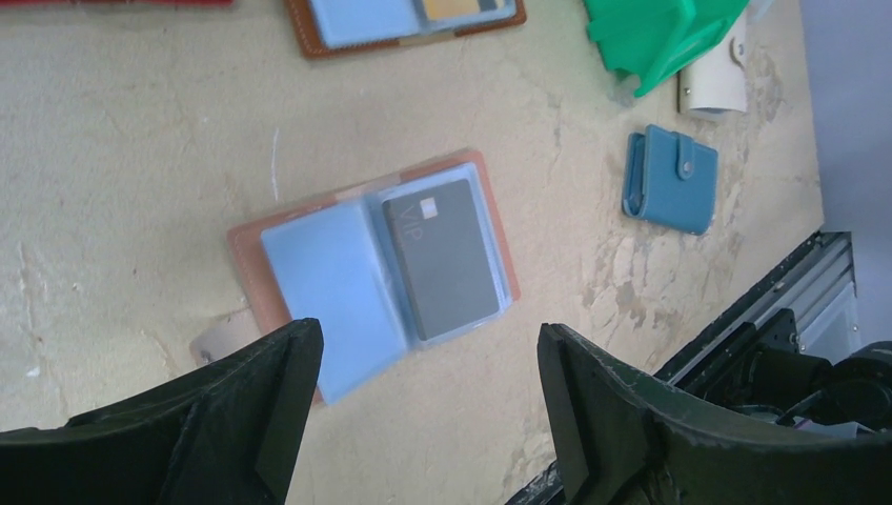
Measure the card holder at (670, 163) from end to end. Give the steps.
Physical size ≈ 7.8 cm
Edge pixels: (665, 225), (676, 133)
Size in the image = sqrt((676 - 665)^2 + (225 - 133)^2) = 93 px
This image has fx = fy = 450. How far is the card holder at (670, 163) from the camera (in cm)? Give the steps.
Distance = focal length * physical size / size in the image = 450 * 7.8 / 93 = 37.7 cm
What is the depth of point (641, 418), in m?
0.07
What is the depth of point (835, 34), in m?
0.54
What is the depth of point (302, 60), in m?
0.24
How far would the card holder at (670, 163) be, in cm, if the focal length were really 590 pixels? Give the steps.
Distance = focal length * physical size / size in the image = 590 * 7.8 / 93 = 49.5 cm
